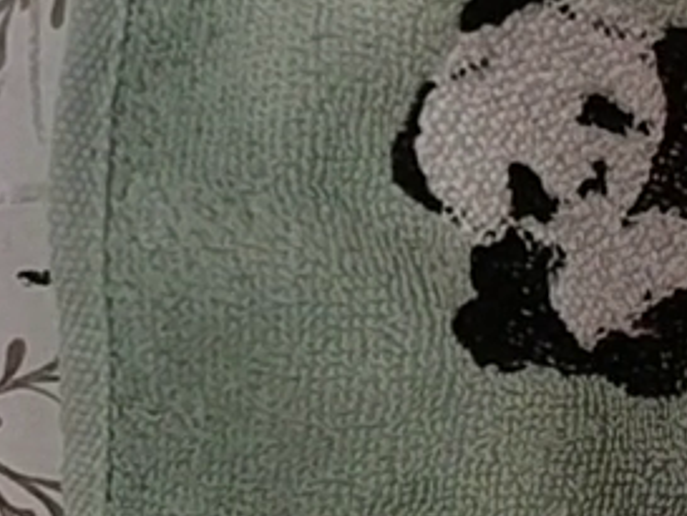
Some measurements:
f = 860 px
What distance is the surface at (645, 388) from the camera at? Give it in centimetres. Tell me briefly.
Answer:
I'd estimate 11.4 centimetres.
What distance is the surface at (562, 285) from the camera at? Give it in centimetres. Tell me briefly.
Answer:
I'd estimate 11.0 centimetres.
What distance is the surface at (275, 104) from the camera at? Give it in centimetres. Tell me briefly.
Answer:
I'd estimate 10.0 centimetres.
